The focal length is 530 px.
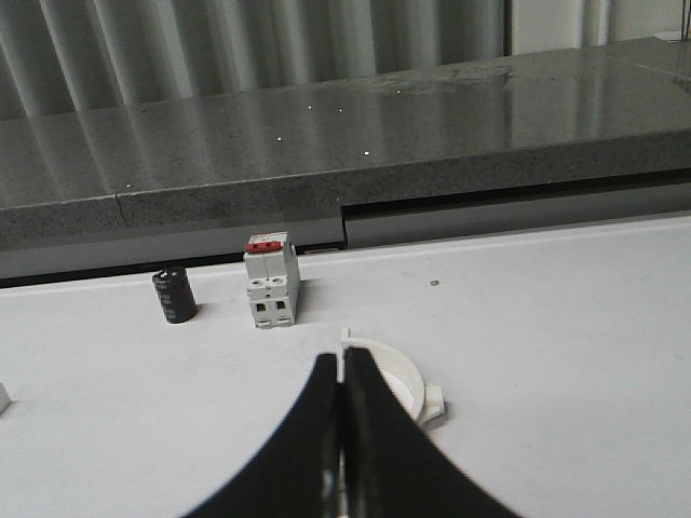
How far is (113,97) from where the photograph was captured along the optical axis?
1168 millimetres

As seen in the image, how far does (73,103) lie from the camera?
3.782 ft

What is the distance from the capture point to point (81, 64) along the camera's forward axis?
1121mm

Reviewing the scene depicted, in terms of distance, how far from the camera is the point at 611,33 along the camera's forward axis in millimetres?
1078

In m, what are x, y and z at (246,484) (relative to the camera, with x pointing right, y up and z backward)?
(-0.012, -0.030, -0.068)

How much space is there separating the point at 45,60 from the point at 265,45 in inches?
18.49

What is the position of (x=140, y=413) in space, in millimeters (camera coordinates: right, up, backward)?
(-147, -123, -392)

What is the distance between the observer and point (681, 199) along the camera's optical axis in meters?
0.568

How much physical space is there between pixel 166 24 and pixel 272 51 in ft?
0.696

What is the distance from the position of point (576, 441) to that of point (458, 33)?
36.80 inches

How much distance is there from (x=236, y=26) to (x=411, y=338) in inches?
33.75

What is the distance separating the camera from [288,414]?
3.41 inches

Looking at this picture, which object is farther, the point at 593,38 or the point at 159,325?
the point at 593,38

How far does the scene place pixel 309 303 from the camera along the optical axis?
499 mm

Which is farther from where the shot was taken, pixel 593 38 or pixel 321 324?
pixel 593 38

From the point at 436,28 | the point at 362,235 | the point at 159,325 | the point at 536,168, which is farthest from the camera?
the point at 436,28

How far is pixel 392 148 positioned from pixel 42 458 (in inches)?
16.74

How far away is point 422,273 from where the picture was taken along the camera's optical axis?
1.710ft

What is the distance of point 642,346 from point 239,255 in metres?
0.399

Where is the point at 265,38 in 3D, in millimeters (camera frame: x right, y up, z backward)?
(-158, 429, -1102)

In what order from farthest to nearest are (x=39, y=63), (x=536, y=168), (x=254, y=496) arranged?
(x=39, y=63)
(x=536, y=168)
(x=254, y=496)

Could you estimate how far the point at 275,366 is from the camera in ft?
1.379

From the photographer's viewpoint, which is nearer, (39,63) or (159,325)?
(159,325)
